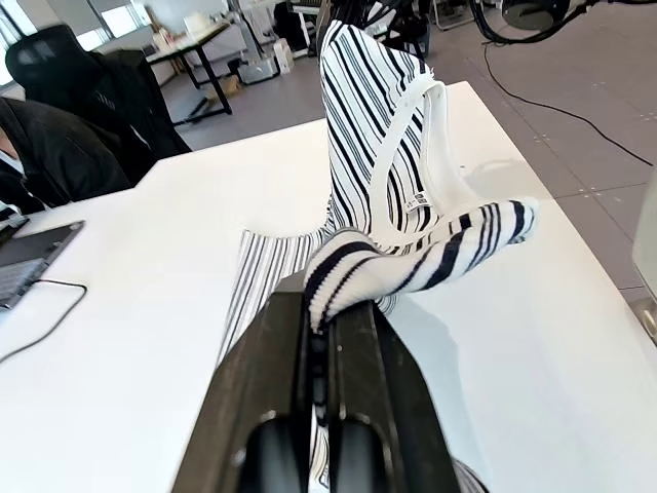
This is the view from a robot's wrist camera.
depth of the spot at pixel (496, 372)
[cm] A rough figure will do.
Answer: 28
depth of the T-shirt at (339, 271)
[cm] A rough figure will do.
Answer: 7
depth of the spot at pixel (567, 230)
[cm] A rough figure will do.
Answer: 36
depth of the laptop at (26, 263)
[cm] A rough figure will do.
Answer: 68
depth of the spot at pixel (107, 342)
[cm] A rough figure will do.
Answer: 44
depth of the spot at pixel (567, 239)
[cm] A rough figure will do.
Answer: 35
